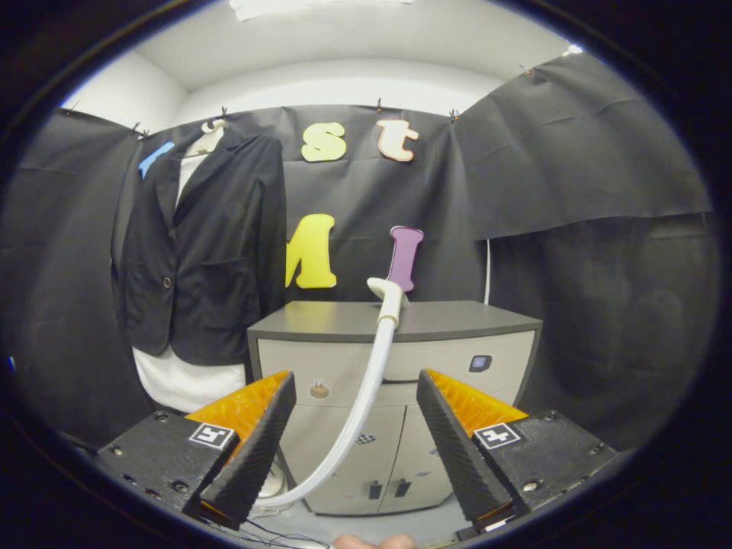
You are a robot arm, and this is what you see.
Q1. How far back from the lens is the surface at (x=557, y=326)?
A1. It's about 23.5 in away.

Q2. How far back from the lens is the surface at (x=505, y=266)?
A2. It's about 32.9 in away.

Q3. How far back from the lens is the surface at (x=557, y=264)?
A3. It's about 23.8 in away.

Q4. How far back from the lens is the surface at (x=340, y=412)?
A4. It's about 13.5 in away.

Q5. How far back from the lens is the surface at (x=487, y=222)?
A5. It's about 32.3 in away.

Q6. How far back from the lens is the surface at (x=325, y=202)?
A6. It's about 33.8 in away.

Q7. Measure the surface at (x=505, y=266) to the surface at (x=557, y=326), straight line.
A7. About 13.1 in apart.

